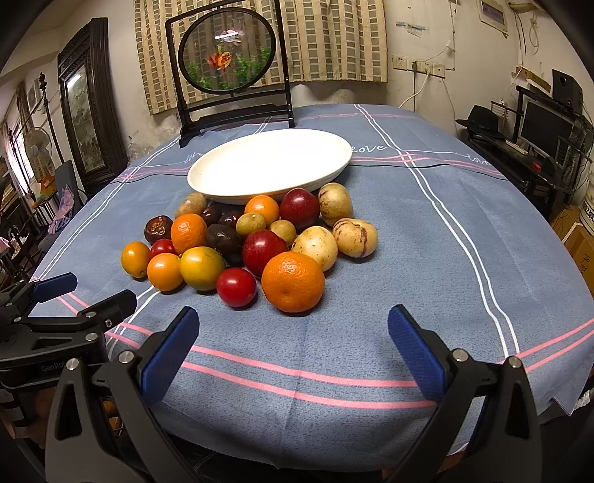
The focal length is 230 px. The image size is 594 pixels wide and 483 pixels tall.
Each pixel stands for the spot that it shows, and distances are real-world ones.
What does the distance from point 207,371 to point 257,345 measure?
0.039m

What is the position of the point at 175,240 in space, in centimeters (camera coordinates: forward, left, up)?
(20.3, 11.6, 0.2)

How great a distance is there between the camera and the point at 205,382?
0.119m

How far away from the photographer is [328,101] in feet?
3.658

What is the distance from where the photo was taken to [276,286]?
0.151 metres

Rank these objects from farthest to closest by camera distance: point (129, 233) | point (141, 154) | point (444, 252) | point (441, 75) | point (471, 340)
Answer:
point (141, 154)
point (441, 75)
point (129, 233)
point (444, 252)
point (471, 340)

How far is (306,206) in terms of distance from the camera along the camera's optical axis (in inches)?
8.69

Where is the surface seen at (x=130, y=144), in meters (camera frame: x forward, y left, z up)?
(1.307, 1.256, 0.754)

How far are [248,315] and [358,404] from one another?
0.335 ft

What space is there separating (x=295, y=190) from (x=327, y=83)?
117.6 cm

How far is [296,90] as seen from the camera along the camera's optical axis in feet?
3.536

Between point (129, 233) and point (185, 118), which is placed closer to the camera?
point (129, 233)

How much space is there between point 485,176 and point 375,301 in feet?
1.129

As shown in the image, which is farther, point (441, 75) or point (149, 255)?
point (441, 75)

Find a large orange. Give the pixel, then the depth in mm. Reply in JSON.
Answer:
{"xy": [293, 282], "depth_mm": 147}

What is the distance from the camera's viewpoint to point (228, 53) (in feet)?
1.579

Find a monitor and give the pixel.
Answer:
(546, 126)

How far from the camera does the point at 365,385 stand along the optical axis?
0.112 meters

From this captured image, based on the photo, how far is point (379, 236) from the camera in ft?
0.712
